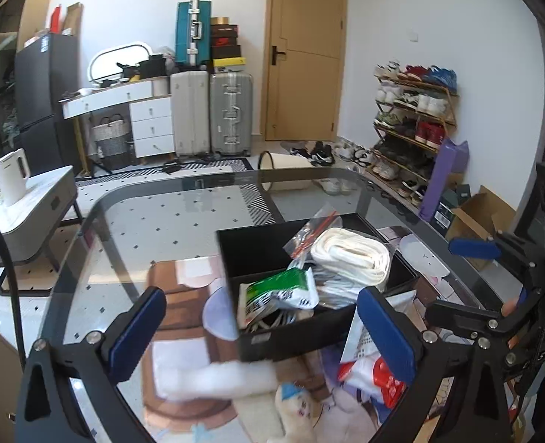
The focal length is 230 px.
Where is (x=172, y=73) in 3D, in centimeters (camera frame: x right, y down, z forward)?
(-77.5, -117.3, 139.7)

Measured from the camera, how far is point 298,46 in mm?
1846

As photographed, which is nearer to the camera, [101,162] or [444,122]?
[444,122]

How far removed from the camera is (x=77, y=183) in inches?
55.69

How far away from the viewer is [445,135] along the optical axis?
107.4cm

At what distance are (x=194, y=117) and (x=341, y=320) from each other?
71.12 inches

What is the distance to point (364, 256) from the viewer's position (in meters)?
0.207

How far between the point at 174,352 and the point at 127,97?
6.098 feet

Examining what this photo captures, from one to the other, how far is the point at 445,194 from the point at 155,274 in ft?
4.946

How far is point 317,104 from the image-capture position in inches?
90.51

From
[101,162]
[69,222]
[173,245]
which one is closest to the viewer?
[173,245]

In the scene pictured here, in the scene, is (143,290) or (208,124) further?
(208,124)

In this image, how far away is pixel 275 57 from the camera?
6.127 ft

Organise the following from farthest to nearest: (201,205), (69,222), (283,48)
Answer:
(283,48) → (69,222) → (201,205)

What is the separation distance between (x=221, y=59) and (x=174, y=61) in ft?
1.242

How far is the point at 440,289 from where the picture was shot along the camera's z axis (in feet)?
0.857

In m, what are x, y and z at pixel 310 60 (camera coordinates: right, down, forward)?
(0.418, -1.713, 1.965)

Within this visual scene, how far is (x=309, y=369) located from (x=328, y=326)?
5.5 centimetres

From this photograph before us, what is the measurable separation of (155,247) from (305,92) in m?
2.420

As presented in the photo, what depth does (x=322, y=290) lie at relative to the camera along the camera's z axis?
0.218 metres

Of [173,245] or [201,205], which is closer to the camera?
[173,245]

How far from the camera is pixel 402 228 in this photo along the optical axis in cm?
39.0

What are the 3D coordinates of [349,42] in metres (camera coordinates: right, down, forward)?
(0.879, -1.985, 1.858)
